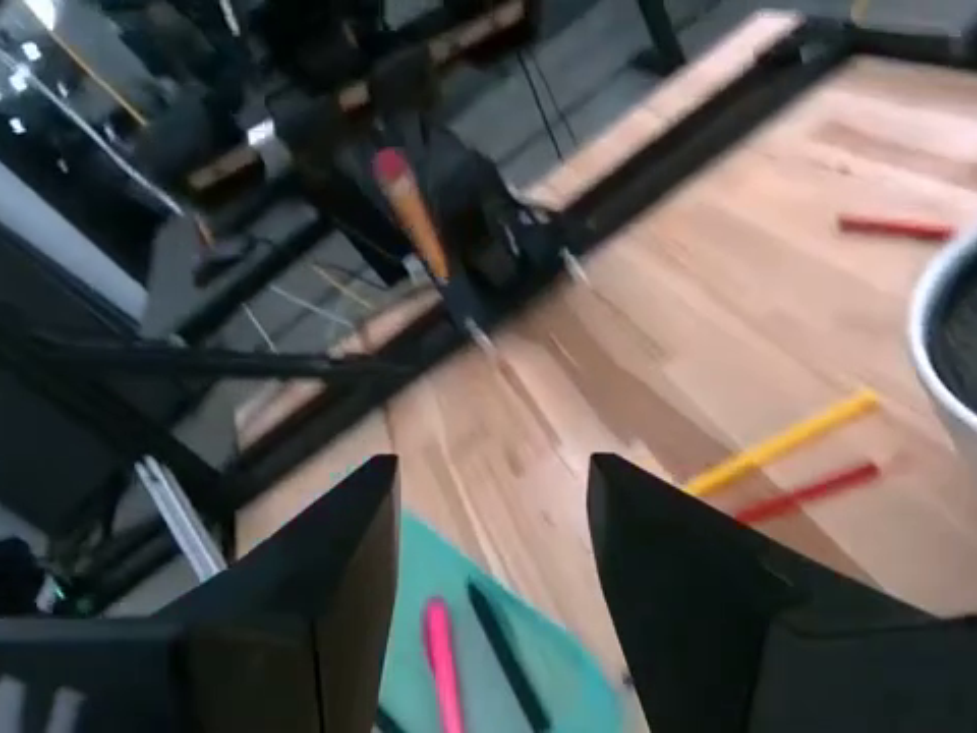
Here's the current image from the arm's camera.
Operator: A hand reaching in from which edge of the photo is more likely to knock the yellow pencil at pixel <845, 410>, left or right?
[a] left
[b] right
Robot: b
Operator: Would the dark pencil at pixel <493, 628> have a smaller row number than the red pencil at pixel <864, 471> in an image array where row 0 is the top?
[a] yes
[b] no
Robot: b
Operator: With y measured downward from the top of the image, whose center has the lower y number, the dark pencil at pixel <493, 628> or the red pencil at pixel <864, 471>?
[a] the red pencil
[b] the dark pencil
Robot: a
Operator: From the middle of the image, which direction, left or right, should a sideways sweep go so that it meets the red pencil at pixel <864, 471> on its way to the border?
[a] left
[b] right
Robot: b
